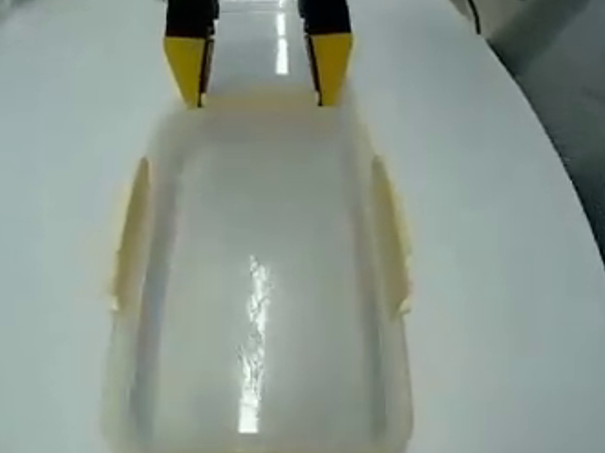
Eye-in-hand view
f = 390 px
At what distance from the camera does the point at (571, 145) appear? Give it in cm.
26.6
I'm trying to tell which is farther from the camera, the point at (207, 143) or the point at (505, 48).
point at (505, 48)
How far into the scene is the point at (426, 431), counting from the camera? Give it in cm.
13.3
Depth to the point at (99, 132), please. Give it in cm.
22.5
If you measured from the camera, would the point at (360, 245) or the point at (167, 448) be closer?
point at (167, 448)
